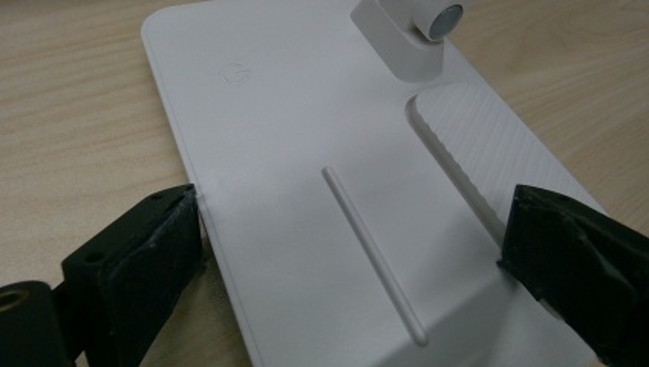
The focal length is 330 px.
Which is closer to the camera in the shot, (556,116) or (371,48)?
(371,48)

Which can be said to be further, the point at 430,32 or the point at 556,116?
the point at 556,116

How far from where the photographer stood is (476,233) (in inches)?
3.69

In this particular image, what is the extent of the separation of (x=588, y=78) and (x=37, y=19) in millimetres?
271

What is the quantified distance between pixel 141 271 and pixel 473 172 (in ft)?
0.30

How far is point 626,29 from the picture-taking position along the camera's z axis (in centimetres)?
22.6

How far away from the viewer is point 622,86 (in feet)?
0.62

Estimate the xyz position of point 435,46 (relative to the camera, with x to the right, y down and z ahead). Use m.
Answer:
(0.044, -0.055, 0.132)

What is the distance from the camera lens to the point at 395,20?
0.13 meters

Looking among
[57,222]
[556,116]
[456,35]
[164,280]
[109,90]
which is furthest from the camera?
[456,35]

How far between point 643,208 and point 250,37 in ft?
0.58

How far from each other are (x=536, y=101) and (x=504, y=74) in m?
0.02

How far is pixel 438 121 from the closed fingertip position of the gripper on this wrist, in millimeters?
44

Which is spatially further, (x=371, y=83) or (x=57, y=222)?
(x=371, y=83)

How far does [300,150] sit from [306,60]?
0.04 m

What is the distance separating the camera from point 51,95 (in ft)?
0.38

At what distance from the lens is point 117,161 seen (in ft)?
0.35

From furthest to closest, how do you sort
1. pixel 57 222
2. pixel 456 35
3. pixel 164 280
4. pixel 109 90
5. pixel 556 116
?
1. pixel 456 35
2. pixel 556 116
3. pixel 109 90
4. pixel 57 222
5. pixel 164 280

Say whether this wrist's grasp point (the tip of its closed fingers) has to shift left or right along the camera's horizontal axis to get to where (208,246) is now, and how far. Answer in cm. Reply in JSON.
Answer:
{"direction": "left", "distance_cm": 4.1}

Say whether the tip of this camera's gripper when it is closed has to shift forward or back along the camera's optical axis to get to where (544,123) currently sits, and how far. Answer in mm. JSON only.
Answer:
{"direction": "forward", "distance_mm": 45}

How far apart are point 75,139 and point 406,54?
122mm

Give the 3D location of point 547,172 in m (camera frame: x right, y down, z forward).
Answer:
(0.073, -0.004, 0.109)

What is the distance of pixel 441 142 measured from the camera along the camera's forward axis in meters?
0.12

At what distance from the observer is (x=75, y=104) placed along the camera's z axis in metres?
0.12

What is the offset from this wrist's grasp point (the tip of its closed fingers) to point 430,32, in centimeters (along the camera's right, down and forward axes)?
(3.1, -6.5, 1.2)

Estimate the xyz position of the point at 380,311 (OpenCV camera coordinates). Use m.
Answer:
(0.013, 0.030, 0.079)

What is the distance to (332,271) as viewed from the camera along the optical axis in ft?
0.27
